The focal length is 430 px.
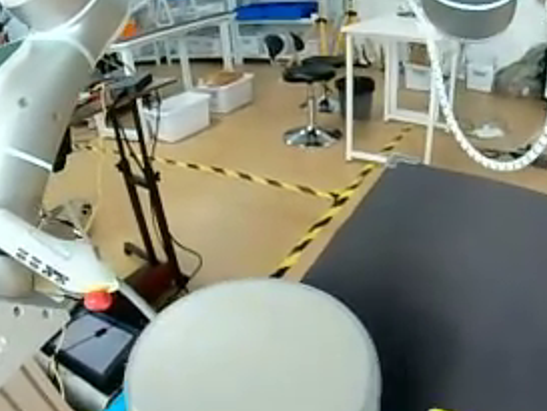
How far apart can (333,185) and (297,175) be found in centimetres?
20.9

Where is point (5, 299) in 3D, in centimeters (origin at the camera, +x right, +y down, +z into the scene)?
(-28.5, 8.7, 37.5)

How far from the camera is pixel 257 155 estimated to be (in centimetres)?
236.3

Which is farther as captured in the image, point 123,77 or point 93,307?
point 123,77

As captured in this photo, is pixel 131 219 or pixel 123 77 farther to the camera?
pixel 131 219

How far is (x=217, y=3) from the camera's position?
14.017ft

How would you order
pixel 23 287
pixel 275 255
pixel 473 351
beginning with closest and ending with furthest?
pixel 473 351 → pixel 23 287 → pixel 275 255

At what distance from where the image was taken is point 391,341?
30.1cm

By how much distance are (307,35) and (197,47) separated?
132.0 cm

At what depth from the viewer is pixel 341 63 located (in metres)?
2.458

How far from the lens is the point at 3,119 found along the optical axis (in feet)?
1.292

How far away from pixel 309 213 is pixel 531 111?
7.376ft

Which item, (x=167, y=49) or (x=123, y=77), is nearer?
(x=123, y=77)

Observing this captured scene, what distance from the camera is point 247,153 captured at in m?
2.411

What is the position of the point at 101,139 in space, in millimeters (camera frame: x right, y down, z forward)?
(-1218, -497, 2820)

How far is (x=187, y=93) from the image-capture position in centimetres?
280.4

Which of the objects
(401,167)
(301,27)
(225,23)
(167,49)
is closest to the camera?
(401,167)

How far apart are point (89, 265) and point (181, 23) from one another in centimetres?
273.0

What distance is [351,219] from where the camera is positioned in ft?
1.448

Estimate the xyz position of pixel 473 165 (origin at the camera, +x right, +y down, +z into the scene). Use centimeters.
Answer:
(107.0, -24.4, 211.1)

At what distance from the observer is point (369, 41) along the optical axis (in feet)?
12.144

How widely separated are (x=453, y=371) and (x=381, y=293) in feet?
0.316

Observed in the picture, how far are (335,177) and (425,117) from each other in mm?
991
